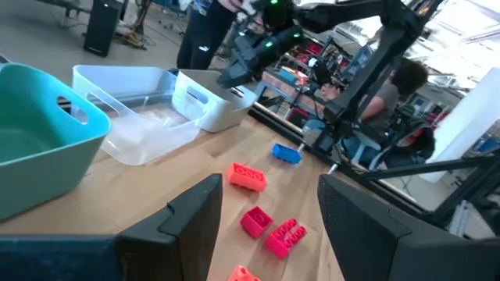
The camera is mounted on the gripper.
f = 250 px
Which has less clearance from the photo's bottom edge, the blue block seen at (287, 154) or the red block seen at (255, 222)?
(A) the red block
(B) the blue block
A
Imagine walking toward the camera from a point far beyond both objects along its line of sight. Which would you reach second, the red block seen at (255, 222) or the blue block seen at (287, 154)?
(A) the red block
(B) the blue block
A
